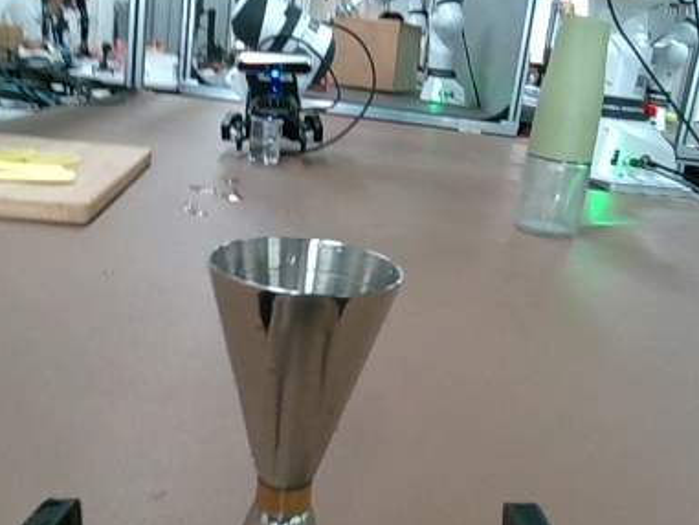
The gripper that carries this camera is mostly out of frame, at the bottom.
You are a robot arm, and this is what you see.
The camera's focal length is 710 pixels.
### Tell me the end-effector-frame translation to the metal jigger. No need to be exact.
Move 0 in to the right, 2 in up and 0 in back.

